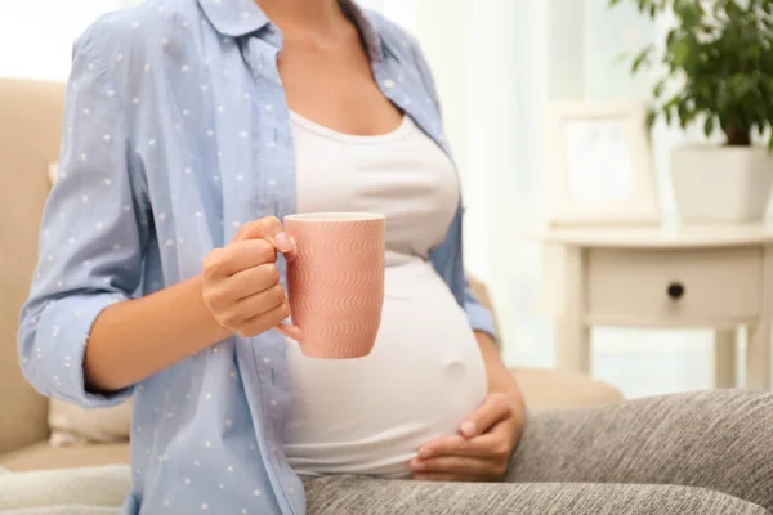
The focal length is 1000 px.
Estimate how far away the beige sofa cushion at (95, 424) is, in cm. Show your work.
Endpoints: (47, 422), (131, 420)
Physical size ≈ 11.5 cm
Size in the image = √((131 - 47)² + (422 - 420)²) = 84 px
Distance from the camera = focal length · physical size / size in the image = 1000 · 11.5 / 84 = 136.9 cm
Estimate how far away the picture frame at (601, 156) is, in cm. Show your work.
Endpoints: (601, 101), (601, 226)
Physical size ≈ 26.1 cm
Size in the image = 226 - 101 = 125 px
Distance from the camera = focal length · physical size / size in the image = 1000 · 26.1 / 125 = 208.8 cm
